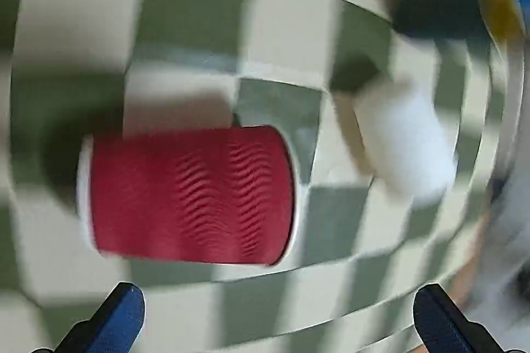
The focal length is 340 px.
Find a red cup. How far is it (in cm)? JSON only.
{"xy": [189, 194], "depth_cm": 15.5}
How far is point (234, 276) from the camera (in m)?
0.274
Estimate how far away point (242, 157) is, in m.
0.161
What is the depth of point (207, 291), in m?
0.266
